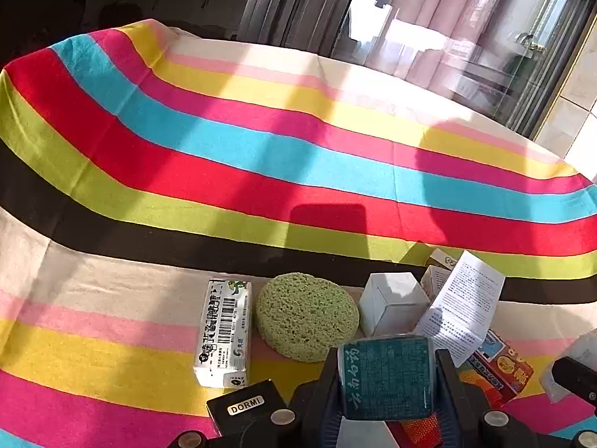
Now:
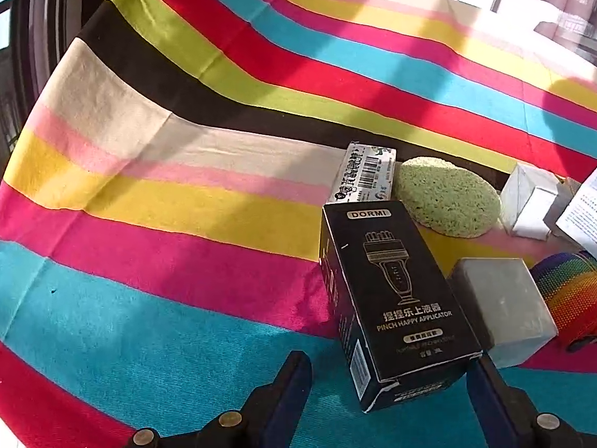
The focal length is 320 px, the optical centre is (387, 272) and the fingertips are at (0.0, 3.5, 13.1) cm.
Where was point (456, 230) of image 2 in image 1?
[314, 358]
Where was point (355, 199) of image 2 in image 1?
[216, 361]
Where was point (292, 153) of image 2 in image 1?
[162, 286]
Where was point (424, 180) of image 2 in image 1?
[281, 308]
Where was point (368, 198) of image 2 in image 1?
[227, 358]
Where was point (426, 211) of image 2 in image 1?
[284, 347]
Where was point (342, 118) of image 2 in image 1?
[207, 227]
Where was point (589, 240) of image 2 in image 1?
[451, 337]
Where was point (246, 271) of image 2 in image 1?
[146, 434]
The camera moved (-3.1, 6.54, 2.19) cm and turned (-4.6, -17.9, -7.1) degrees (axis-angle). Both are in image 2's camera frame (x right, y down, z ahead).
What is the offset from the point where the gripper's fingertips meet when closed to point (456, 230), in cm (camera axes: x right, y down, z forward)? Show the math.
Match in image 1: (314, 358)
Lens distortion: small
With the camera's turn undone = (314, 358) rotated by (4.6, 17.9, 7.1) degrees = (407, 326)
Disparity in y = 326 - 230 = 96 px
Pixels from centre = 326 - 272 = 54 px
Depth = (focal length * move down - pixels from centre * move ahead) / disparity = (320 * 6.54 - 54 * 2.19) / 96 = (2092.8 - 118.26) / 96 = 1974.54 / 96 = 20.6 cm
Right of the camera = (x - centre x) * depth / focal length = (456 - 387) * 20.6 / 320 = 4.4 cm
Down from the camera = (y - centre y) * depth / focal length = (230 - 272) * 20.6 / 320 = -2.7 cm
From the fingertips = (right, down, depth) - fingertips = (4.4, -2.7, 20.6) - (0.0, 3.5, 13.1) = (4.4, -6.2, 7.5) cm
Is that point where the fingertips would close? no
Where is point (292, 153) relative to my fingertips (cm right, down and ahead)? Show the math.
Match in image 1: (162, 286)
Lens distortion: too large to triangulate
Depth by eye: about 22.6 cm
Right of the camera: about -7.3 cm
Down from the camera: about -9.1 cm
From the fingertips = (right, down, depth) - fingertips = (-7.3, -9.1, 22.6) - (0.0, 3.5, 13.1) = (-7.3, -12.6, 9.5) cm
Is that point where the fingertips would close? no
